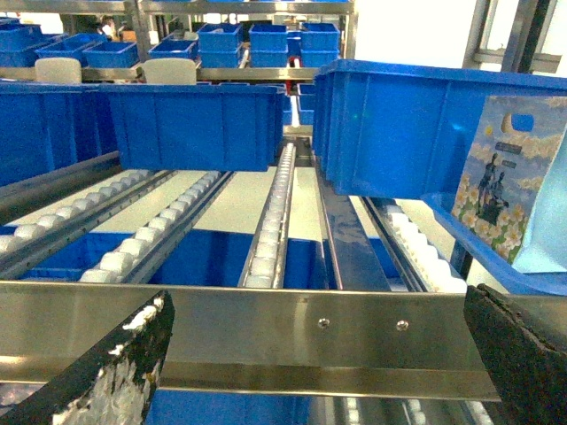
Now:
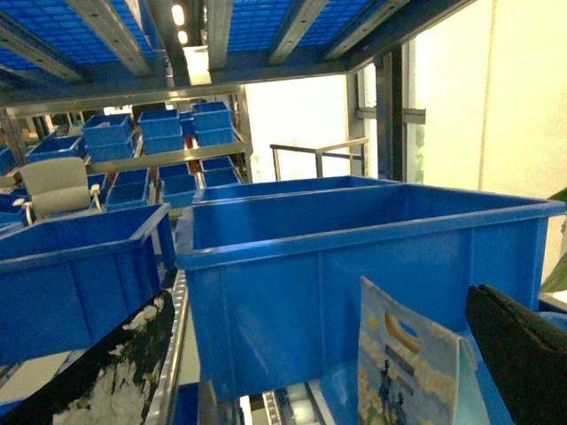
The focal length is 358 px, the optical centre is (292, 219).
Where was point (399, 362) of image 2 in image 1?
[507, 149]
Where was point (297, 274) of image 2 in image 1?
[426, 100]
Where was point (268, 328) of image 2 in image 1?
[391, 143]
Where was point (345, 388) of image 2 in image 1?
[441, 205]
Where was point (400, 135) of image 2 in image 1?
[528, 50]
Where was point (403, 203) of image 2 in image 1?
hidden
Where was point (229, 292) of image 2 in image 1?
[369, 103]
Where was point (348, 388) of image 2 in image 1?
[444, 205]
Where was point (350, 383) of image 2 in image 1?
[445, 204]
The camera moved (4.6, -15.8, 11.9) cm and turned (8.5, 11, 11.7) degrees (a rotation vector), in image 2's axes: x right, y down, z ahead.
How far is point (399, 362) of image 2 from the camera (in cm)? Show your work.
Match in image 1: (507, 149)
Lens distortion: small
Corrected for the turn = (507, 149) rotated by (-8.5, -11, -11.7) degrees = (408, 175)
Parallax in y = 175 − 362 = -187 px
Pixels from centre = 175 − 219 = -44 px
Depth = (focal length × move down − pixels from centre × move ahead) ÷ parallax = (358 × (-15.8) − (-44) × 11.9) ÷ (-187) = (-5656.4 − (-523.6)) ÷ (-187) = -5132.8 ÷ (-187) = 27.4 cm
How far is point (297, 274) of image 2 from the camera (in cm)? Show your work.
Match in image 1: (426, 100)
Lens distortion: small
Corrected for the turn = (426, 100) rotated by (-8.5, -11, -11.7) degrees = (330, 145)
Parallax in y = 145 − 274 = -129 px
Pixels from centre = 145 − 219 = -74 px
Depth = (focal length × move down − pixels from centre × move ahead) ÷ parallax = (358 × (-15.8) − (-74) × 11.9) ÷ (-129) = (-5656.4 − (-880.6)) ÷ (-129) = -4775.8 ÷ (-129) = 37.0 cm
